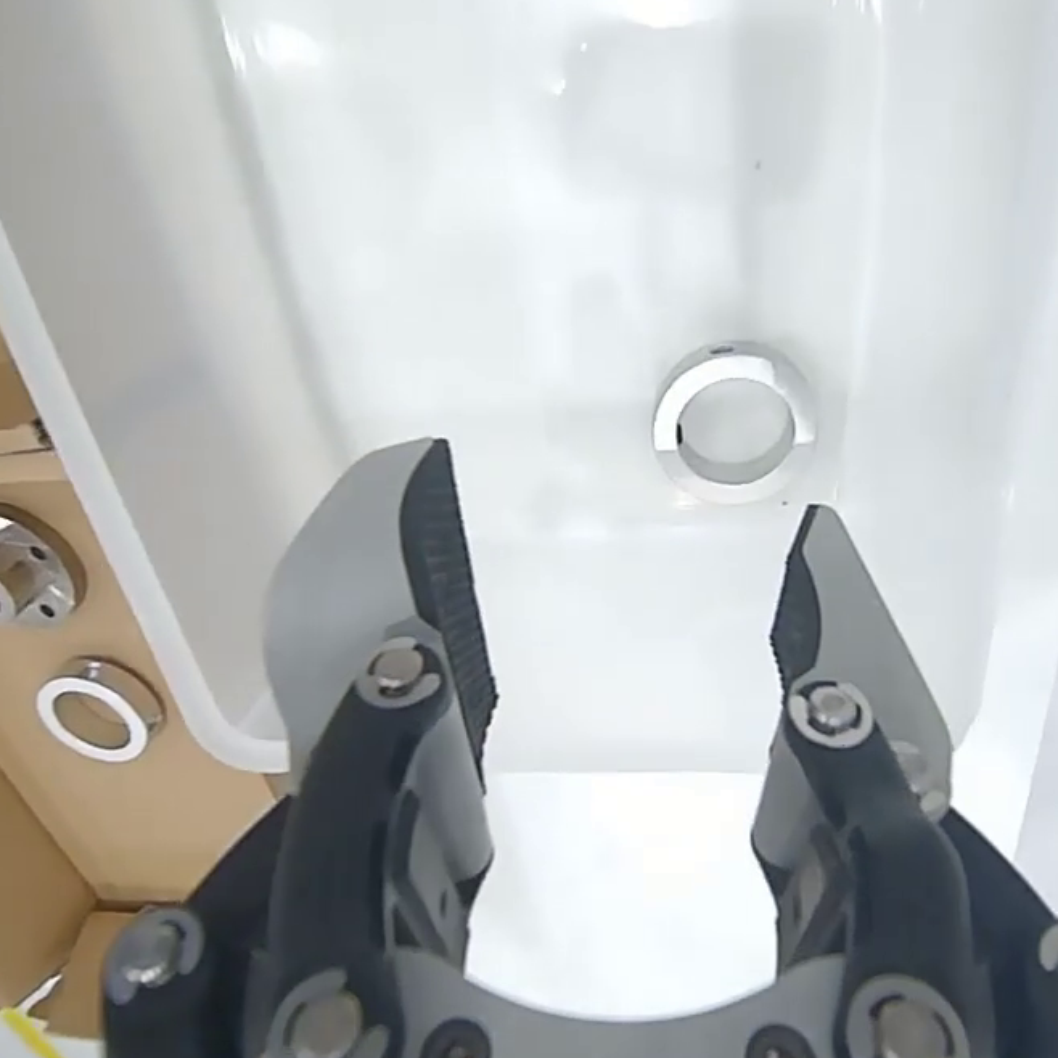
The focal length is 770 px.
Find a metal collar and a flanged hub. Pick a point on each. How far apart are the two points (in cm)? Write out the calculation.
Metal collar: pixel (730, 426), depth ≈ 24.2 cm
Flanged hub: pixel (2, 582), depth ≈ 28.2 cm
Difference across the image ≈ 27.4 cm
Depth difference = 28.2 − 24.2 = 4.0 cm
Distance = √(difference across the image² + depth difference²) = √(27.4² + 4.0²) = 27.7 cm
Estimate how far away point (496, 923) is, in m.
0.40
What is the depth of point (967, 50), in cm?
19.0
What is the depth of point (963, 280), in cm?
21.9
